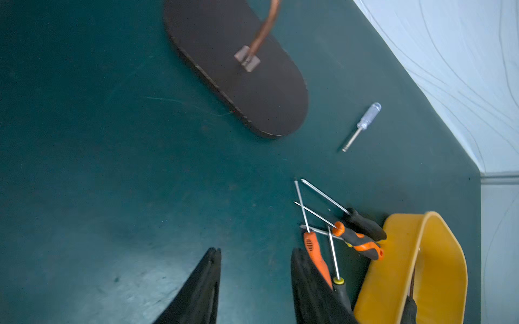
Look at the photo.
- Do you know how far the fingertips are from the screwdriver near (373, 109)?
- The screwdriver near (373, 109) is located 0.37 m from the end effector's fingertips.
